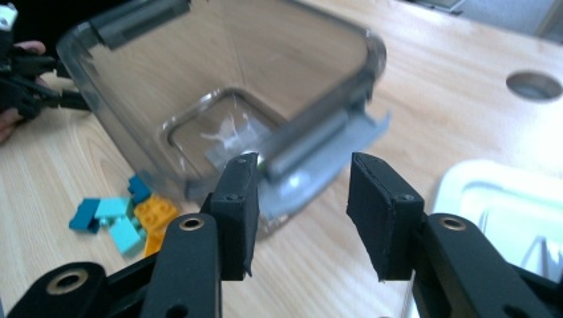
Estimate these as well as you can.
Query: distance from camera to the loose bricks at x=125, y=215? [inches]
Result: 10.4 in, roughly.
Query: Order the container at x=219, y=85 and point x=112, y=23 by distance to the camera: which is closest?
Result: Point x=112, y=23 is closer.
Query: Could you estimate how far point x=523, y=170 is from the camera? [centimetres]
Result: 25.1 cm from the camera.
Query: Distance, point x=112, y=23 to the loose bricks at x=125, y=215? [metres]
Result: About 0.177 m.
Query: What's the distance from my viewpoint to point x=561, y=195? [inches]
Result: Roughly 8.9 in from the viewpoint.
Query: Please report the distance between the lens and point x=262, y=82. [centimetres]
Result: Maybe 33.7 cm.
